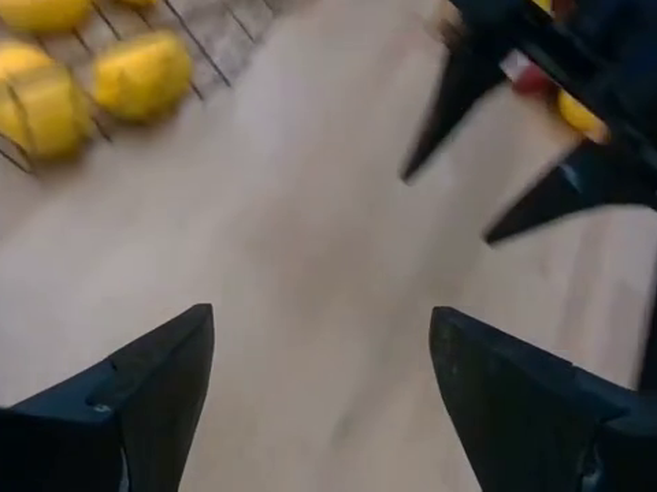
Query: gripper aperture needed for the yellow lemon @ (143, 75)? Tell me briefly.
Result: The span of the yellow lemon @ (143, 75) from edge to edge is 67 mm.
